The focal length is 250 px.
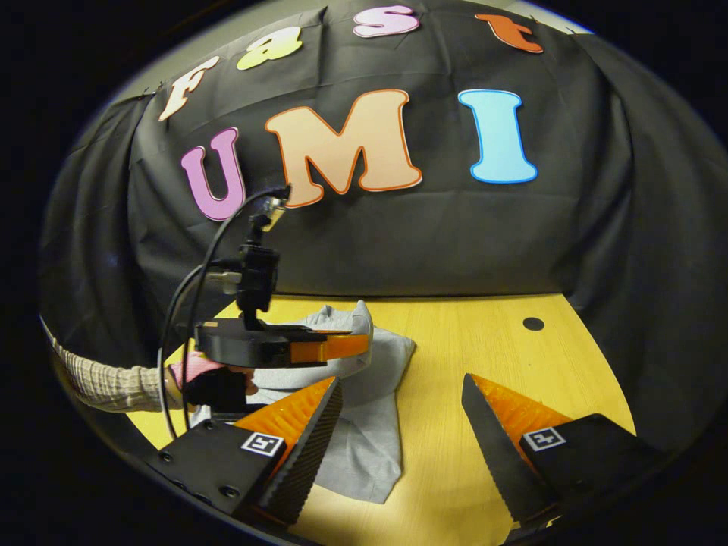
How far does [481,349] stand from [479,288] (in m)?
0.23

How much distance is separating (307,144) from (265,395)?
641 millimetres

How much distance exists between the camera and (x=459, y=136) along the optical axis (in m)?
0.46

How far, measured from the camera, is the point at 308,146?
53.2cm

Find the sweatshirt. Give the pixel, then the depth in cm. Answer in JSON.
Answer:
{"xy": [369, 425], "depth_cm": 30.2}

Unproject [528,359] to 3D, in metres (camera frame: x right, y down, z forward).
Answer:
(0.323, 0.200, 0.377)

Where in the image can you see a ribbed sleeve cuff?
(111, 383)

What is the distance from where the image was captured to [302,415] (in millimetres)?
100

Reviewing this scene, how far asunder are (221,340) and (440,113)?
64.1cm

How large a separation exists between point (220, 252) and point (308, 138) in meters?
0.51

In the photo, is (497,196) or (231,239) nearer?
(497,196)

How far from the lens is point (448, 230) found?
0.56 m

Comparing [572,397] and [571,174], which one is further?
[571,174]

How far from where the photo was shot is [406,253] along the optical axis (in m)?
0.61

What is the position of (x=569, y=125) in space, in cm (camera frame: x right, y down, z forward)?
(51.8, -46.6, 34.6)

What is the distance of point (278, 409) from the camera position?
10.3 cm

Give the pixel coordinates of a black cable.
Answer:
(187,318)

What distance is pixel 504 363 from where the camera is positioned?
377mm

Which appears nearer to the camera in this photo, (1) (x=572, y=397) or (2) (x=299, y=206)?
(1) (x=572, y=397)

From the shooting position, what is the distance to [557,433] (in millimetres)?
50
